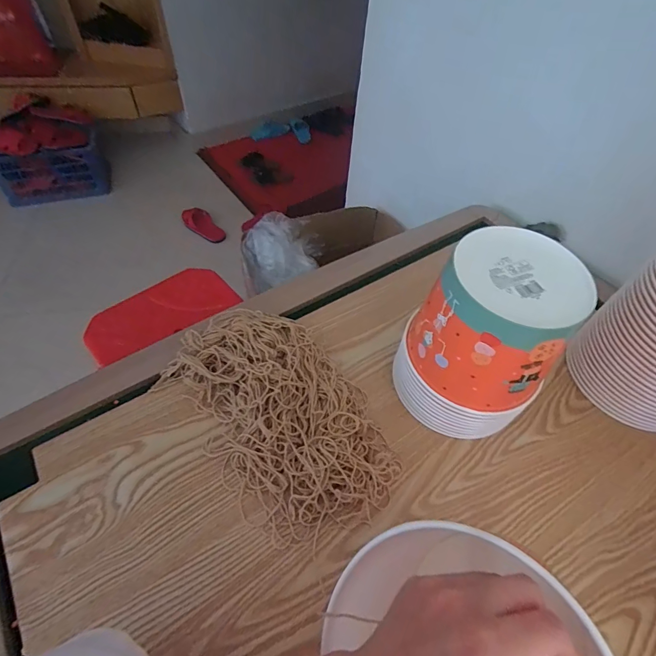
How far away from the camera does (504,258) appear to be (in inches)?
15.38

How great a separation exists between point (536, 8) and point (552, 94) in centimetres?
14.8

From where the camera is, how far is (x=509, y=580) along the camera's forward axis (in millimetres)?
211

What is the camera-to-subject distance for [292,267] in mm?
944

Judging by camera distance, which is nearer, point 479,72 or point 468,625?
point 468,625

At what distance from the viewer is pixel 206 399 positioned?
0.487 meters

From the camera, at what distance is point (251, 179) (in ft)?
6.818

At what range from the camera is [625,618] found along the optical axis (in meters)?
0.390

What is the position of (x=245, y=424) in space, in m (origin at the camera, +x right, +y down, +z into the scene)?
(-0.094, 0.109, 0.453)

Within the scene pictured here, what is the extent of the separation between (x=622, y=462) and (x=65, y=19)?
7.995ft

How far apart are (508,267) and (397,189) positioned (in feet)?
2.357

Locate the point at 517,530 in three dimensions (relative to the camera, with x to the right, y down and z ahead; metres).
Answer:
(0.203, 0.216, 0.430)

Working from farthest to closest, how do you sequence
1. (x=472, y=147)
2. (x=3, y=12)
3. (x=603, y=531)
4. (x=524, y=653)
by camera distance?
(x=3, y=12)
(x=472, y=147)
(x=603, y=531)
(x=524, y=653)

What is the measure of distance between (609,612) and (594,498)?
107 millimetres

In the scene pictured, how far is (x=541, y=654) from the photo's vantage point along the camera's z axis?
18.3 centimetres

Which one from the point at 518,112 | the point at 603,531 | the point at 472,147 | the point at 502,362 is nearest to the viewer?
the point at 502,362

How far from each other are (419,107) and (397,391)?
2.369 feet

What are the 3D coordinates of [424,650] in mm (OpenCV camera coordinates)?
(44, 148, 185)

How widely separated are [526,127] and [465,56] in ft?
0.625

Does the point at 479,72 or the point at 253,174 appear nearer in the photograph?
the point at 479,72

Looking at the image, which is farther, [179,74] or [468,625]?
[179,74]

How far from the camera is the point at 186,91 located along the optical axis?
1.966 metres

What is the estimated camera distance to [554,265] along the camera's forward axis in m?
0.388
